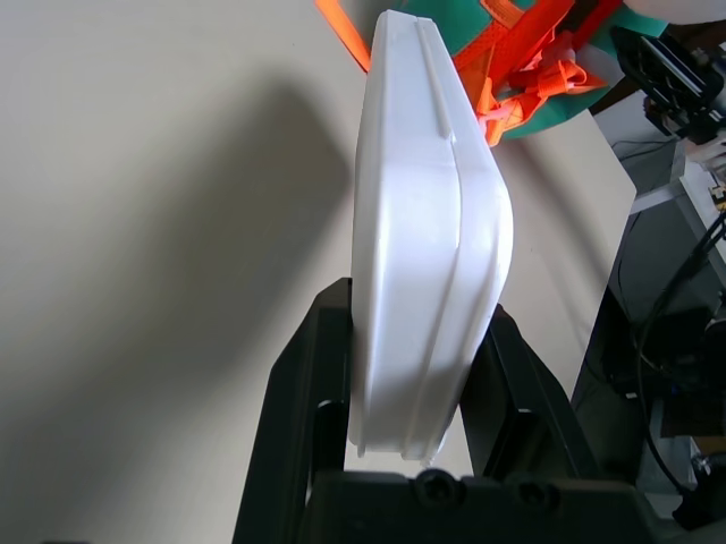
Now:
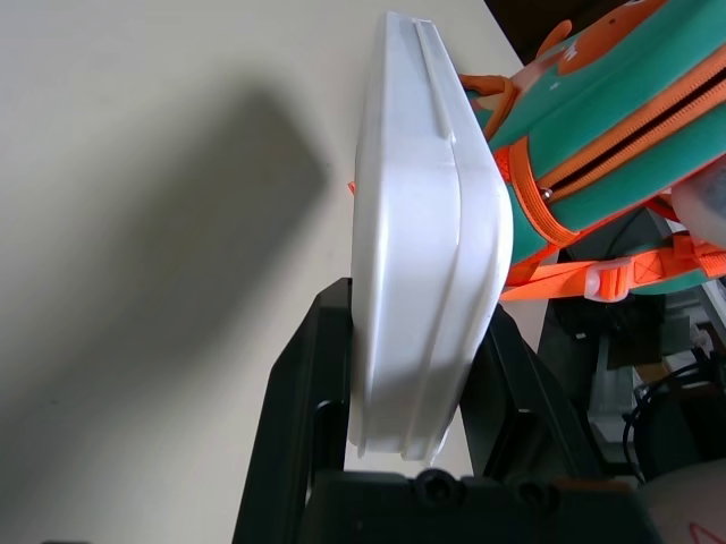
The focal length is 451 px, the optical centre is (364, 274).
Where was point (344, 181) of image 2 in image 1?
hidden
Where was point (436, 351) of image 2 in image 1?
moved
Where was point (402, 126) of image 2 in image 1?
on the gripper
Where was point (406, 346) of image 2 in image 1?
moved
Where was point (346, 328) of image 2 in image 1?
on the gripper
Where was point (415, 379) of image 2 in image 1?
moved
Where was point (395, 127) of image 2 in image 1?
on the gripper
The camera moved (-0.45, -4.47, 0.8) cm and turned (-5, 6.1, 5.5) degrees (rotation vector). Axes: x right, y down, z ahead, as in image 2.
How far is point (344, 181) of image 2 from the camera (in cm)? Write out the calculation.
In image 1: hidden, so can't triangulate
Depth by eye ≈ 31.9 cm
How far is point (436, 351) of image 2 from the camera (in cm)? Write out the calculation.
In image 1: it moved, so can't triangulate
Depth by eye ≈ 9.5 cm
